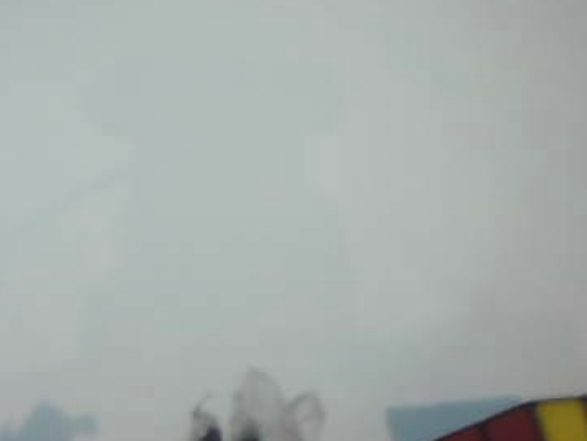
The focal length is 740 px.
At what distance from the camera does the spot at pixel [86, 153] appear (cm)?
22.3 cm.
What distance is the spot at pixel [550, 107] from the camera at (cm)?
35.9 cm.
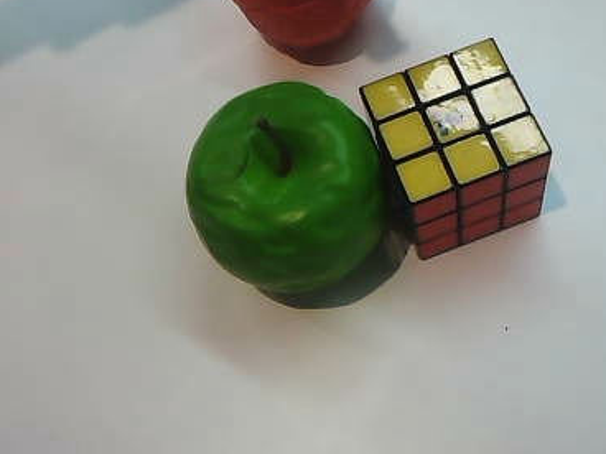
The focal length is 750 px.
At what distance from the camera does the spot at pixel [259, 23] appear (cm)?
35.9 cm.
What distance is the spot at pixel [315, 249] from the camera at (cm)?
27.4 cm.
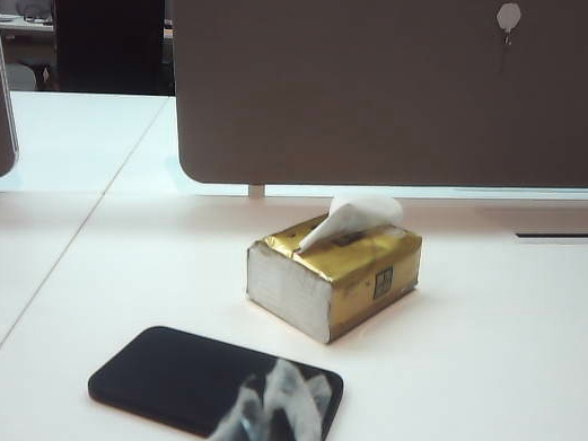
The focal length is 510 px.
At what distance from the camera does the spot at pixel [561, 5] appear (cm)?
63.7 cm.
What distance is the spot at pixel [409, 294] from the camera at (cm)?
48.9 cm.
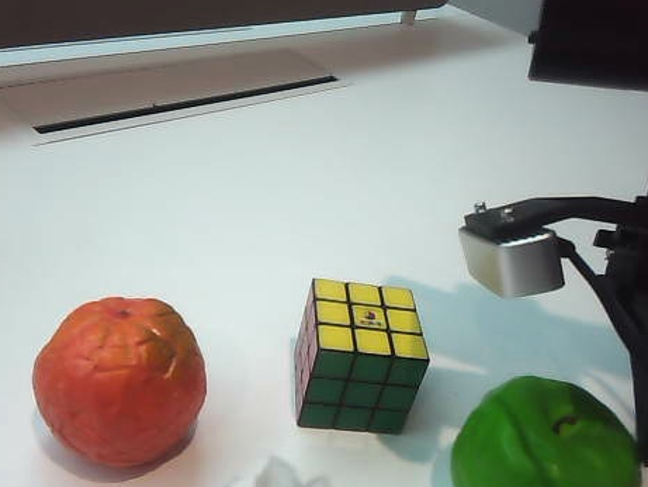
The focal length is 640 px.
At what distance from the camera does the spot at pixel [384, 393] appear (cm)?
32.3 cm.
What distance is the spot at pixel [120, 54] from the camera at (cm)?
70.2 cm.
